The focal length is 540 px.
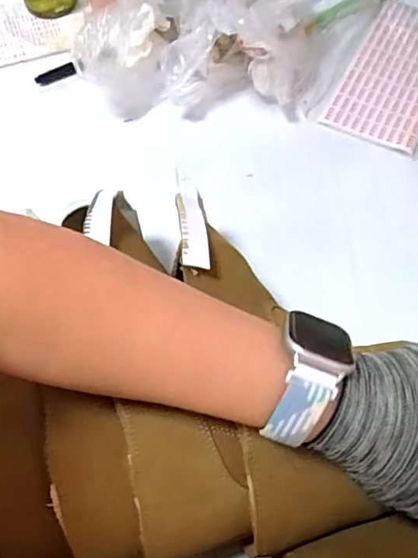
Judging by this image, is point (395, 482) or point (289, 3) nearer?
point (395, 482)

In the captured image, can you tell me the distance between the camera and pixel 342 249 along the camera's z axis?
21.75 inches

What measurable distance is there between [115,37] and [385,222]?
346 millimetres

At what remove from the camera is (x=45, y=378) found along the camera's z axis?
10.86 inches

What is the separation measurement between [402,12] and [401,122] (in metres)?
0.20

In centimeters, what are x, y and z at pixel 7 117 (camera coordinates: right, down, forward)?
(-23.4, -18.7, 64.6)

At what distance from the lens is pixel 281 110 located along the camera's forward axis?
0.62 metres

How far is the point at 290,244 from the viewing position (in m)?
0.56

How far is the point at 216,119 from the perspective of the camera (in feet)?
2.04

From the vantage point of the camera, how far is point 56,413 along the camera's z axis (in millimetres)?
320

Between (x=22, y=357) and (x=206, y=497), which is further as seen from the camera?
(x=206, y=497)

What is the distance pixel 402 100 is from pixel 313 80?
10.6 centimetres

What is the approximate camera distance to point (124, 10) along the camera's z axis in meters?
0.57

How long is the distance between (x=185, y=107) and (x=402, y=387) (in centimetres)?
43.0

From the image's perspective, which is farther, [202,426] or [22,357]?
[202,426]

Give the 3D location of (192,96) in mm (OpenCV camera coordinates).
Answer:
(-18, -201, 616)

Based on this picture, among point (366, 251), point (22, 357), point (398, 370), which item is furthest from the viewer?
point (366, 251)

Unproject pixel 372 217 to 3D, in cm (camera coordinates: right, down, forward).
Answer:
(16.9, -6.3, 56.3)

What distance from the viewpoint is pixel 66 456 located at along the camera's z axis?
31.6cm

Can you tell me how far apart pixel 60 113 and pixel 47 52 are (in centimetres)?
8.4

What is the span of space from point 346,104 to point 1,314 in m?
0.49

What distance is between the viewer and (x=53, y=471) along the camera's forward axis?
315 mm

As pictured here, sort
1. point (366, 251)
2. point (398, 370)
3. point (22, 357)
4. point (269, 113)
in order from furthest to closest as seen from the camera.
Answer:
point (269, 113) → point (366, 251) → point (398, 370) → point (22, 357)
